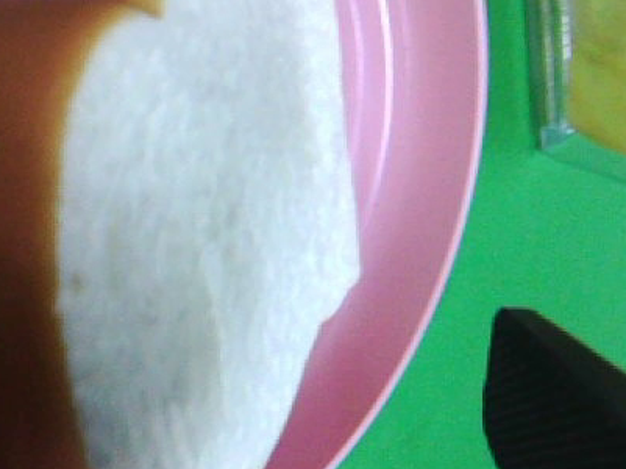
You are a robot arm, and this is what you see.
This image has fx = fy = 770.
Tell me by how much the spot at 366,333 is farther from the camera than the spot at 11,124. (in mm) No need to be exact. The spot at 366,333 sits 156 millimeters further back.
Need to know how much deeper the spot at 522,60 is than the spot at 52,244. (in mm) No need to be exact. That's about 211 millimeters.
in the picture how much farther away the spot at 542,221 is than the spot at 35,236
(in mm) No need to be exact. 255 millimeters, approximately.
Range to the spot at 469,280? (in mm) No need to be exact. It's 306 millimeters away.
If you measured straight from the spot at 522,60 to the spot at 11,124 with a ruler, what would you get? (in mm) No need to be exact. Around 244 millimeters, point to point.
